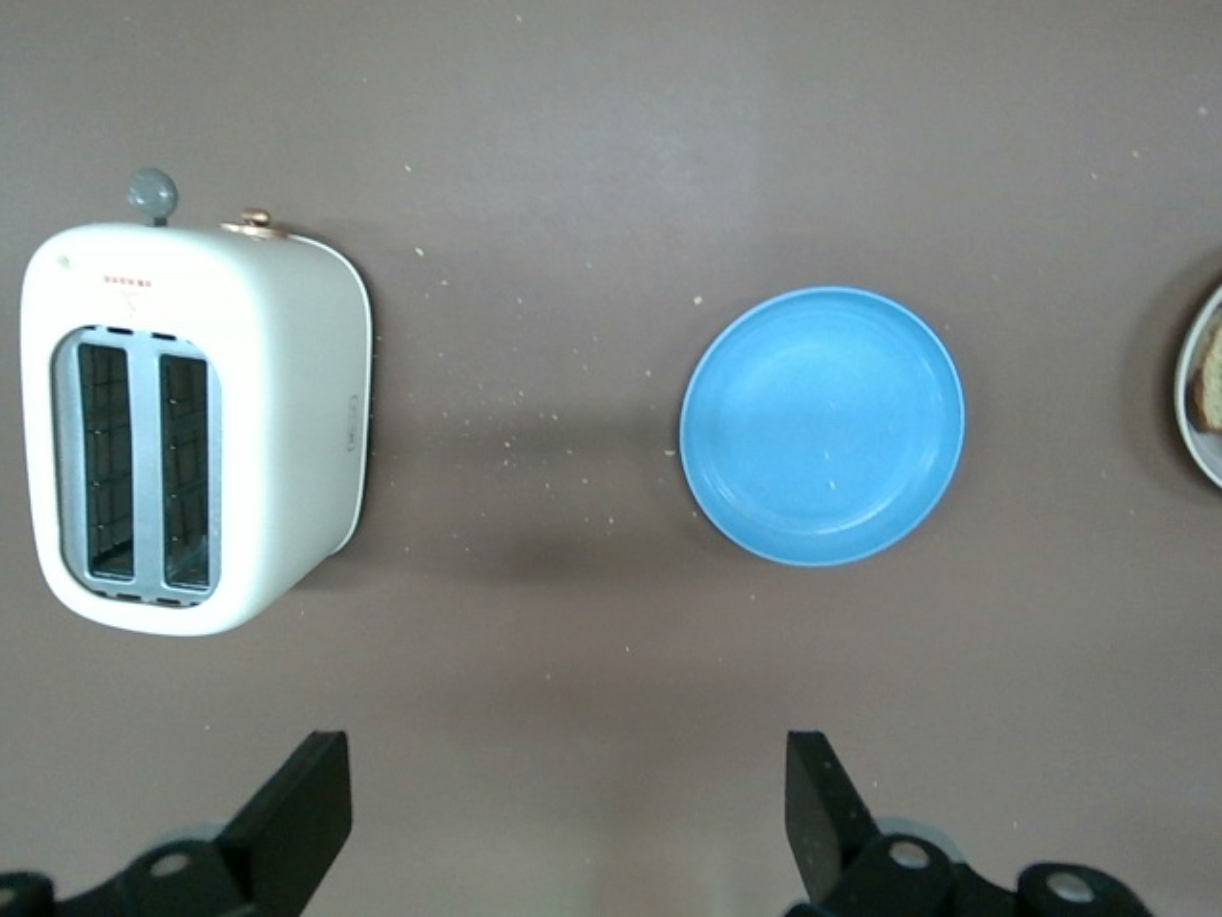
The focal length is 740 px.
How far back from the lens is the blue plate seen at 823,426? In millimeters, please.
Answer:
Estimated at 533 millimeters.
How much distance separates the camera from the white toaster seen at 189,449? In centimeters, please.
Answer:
It's roughly 41.3 centimeters from the lens.
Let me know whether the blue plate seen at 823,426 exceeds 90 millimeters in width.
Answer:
yep
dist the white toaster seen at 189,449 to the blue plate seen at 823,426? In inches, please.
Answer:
Best guess: 16.0 inches.
